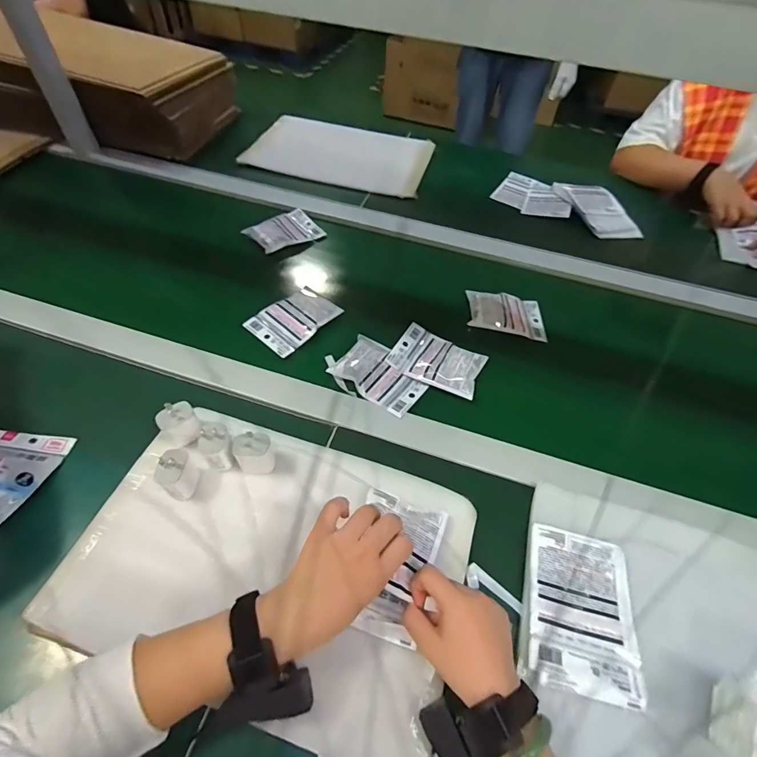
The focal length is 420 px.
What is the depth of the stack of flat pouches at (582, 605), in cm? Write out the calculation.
Endpoints: (583, 535), (583, 696)
Actual span ≈ 16.8 cm
Span in the image = 696 - 535 = 161 px
Depth = focal length × actual span / span in the image = 420 × 16.8 / 161 = 43.8 cm
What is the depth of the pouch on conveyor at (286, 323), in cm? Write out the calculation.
Endpoints: (242, 326), (343, 310)
Actual span ≈ 16.2 cm
Span in the image = √((343 - 242)² + (326 - 310)²) = 102 px
Depth = focal length × actual span / span in the image = 420 × 16.2 / 102 = 66.7 cm
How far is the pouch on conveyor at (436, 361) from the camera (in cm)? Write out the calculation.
Endpoints: (391, 349), (475, 388)
Actual span ≈ 14.1 cm
Span in the image = √((475 - 391)² + (388 - 349)²) = 93 px
Depth = focal length × actual span / span in the image = 420 × 14.1 / 93 = 63.7 cm
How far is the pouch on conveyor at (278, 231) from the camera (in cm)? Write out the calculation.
Endpoints: (240, 232), (326, 235)
Actual span ≈ 16.6 cm
Span in the image = √((326 - 240)² + (235 - 232)²) = 86 px
Depth = focal length × actual span / span in the image = 420 × 16.6 / 86 = 81.1 cm
